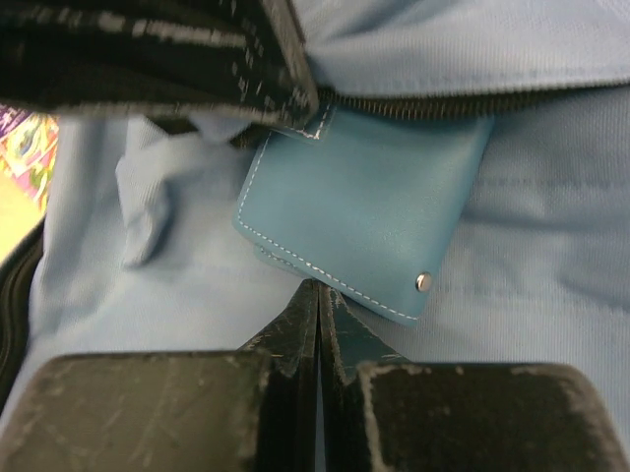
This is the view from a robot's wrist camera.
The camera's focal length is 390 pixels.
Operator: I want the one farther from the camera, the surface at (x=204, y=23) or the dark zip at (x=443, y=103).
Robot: The dark zip at (x=443, y=103).
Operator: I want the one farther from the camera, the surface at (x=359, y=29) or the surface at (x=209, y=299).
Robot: The surface at (x=209, y=299).
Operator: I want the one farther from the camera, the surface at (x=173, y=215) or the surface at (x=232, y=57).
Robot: The surface at (x=173, y=215).
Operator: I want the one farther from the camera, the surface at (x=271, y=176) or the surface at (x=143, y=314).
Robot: The surface at (x=143, y=314).
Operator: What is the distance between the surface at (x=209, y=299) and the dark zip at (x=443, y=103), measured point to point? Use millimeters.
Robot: Approximately 111 mm.
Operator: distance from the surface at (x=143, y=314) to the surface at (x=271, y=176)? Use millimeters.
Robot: Approximately 81 mm.
